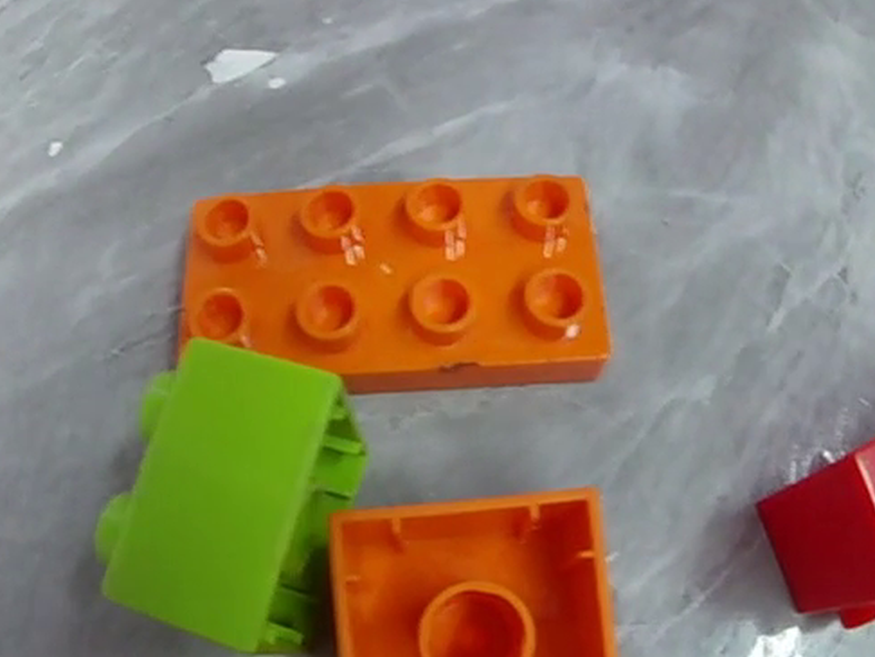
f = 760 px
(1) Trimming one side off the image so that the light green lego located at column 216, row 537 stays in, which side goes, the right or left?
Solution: Right.
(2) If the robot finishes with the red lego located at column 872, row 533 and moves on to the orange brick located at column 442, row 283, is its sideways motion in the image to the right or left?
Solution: Left.
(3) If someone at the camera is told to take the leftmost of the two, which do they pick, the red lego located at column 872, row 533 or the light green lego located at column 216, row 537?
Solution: The light green lego.
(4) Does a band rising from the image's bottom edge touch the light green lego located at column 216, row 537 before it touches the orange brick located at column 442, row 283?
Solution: Yes.
